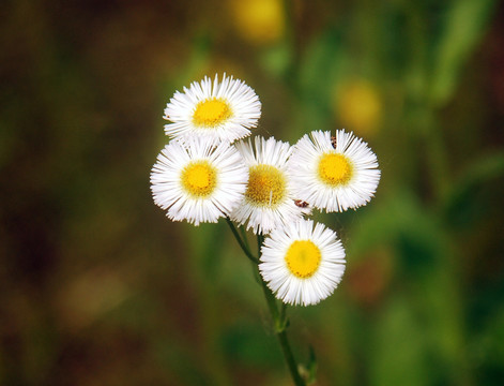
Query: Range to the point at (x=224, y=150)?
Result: ~14.7 centimeters.
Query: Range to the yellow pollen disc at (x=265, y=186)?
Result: ~15.1 centimeters.
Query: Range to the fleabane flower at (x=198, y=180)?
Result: ~14.6 centimeters.
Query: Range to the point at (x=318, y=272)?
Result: ~14.2 centimeters.
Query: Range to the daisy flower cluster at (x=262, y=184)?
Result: ~15.1 centimeters.
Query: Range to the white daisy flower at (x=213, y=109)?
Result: ~15.4 centimeters.
